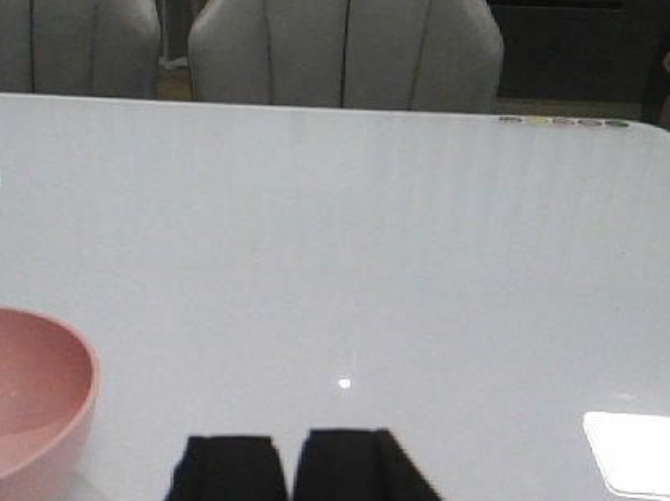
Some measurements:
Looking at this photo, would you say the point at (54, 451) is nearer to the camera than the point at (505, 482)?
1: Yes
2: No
1
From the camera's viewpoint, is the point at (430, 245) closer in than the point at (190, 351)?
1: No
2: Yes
1
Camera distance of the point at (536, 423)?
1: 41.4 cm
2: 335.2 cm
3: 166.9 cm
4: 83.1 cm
1
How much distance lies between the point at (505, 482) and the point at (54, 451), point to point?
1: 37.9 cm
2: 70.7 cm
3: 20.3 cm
3
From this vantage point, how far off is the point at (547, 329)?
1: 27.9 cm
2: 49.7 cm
2
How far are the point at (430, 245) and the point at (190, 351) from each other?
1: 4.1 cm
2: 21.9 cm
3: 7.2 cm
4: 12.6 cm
2
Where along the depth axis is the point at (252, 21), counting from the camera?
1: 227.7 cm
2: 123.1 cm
2
